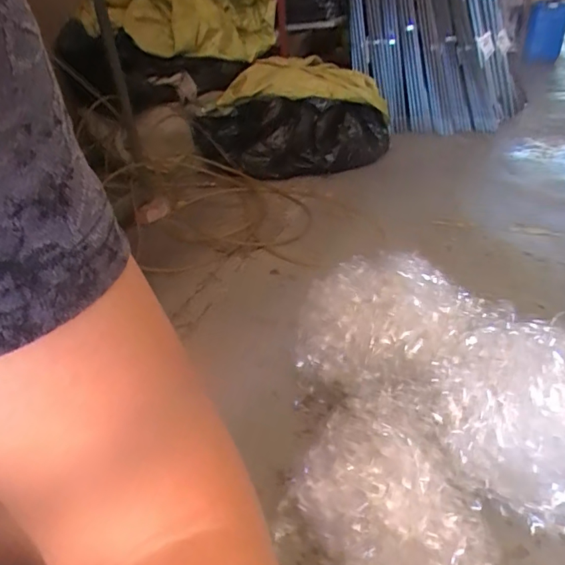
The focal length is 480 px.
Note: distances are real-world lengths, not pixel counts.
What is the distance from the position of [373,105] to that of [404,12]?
0.343 meters

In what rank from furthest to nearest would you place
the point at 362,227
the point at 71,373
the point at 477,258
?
the point at 362,227
the point at 477,258
the point at 71,373

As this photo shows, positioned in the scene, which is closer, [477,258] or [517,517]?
[517,517]

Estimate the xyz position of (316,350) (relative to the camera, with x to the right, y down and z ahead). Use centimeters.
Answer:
(6.0, 12.0, 83.9)

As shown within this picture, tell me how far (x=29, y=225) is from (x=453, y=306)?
0.762 meters

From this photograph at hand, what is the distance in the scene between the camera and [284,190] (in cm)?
165.7

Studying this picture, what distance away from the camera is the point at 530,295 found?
1183mm

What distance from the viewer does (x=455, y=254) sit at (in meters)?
1.285

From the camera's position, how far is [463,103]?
6.849 feet

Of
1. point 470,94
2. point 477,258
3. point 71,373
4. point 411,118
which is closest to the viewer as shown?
point 71,373

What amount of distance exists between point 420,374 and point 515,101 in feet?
5.490

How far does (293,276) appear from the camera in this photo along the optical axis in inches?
48.44

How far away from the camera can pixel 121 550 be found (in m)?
0.150

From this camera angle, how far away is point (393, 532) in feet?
1.754

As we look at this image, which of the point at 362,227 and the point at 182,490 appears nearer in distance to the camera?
the point at 182,490

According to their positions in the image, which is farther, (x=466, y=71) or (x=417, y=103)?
(x=417, y=103)

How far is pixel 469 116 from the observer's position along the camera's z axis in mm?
2150

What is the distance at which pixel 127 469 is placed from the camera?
0.151 metres

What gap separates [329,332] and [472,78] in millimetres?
1560

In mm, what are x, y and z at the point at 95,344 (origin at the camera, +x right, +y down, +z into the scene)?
(-58, 20, 149)

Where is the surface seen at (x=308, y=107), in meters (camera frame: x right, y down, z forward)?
(0.093, -0.615, 1.677)

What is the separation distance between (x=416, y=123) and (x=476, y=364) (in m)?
1.832

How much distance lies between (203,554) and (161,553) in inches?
0.52
